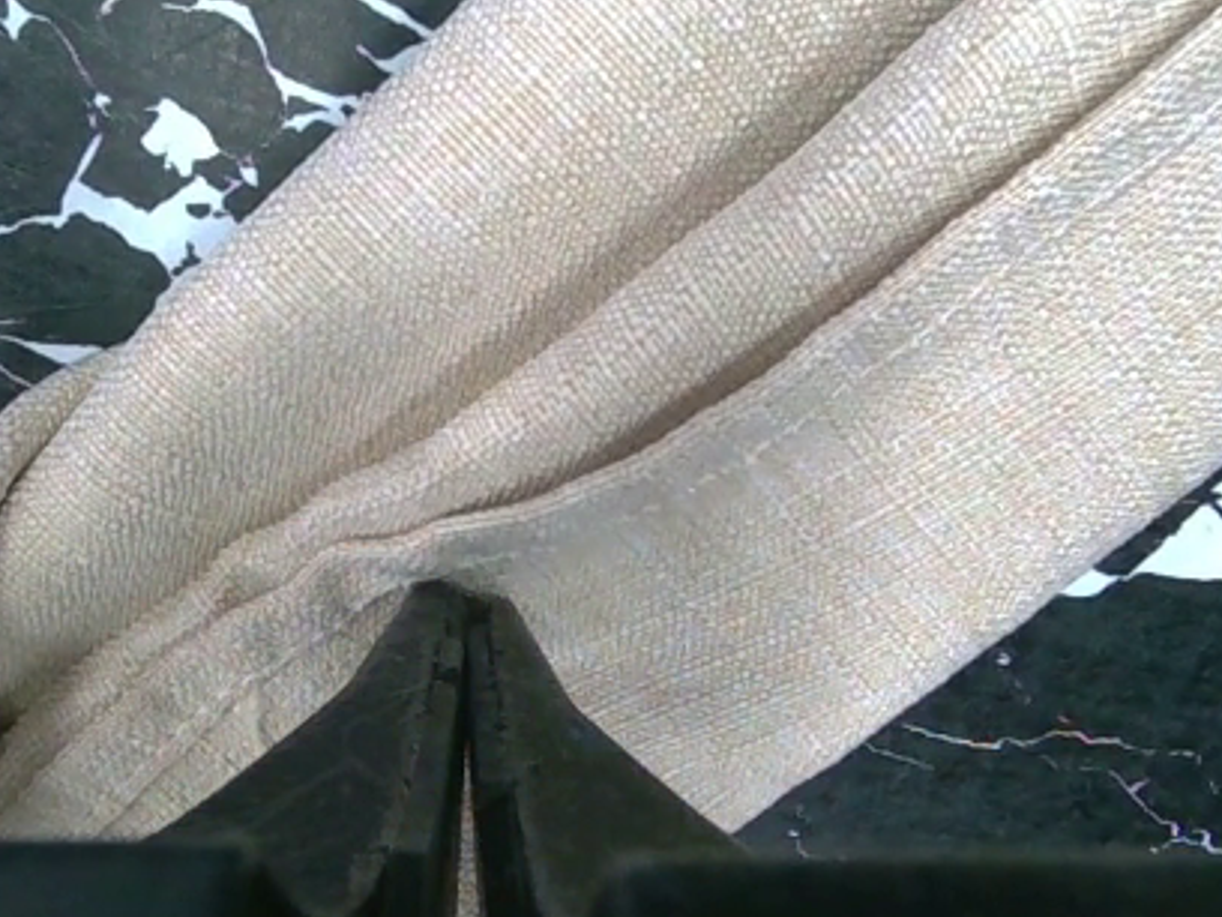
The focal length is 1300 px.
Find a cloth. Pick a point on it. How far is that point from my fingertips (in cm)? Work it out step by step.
Where the fingertips would meet: pixel (462, 613), depth ≈ 14.9 cm
Cloth: pixel (1022, 73), depth ≈ 11.7 cm
Forward = object depth - fingertip depth = 11.7 - 14.9 = -3.2 cm
Right of the fingertips ≈ 5.2 cm
Down from the fingertips ≈ -5.3 cm
Straight-line distance = √(forward² + right² + down²) = √((-3.2)² + 5.2² + (-5.3)²) = 8.1 cm
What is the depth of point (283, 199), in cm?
12.6
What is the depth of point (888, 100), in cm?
12.0
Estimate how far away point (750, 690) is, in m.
0.147
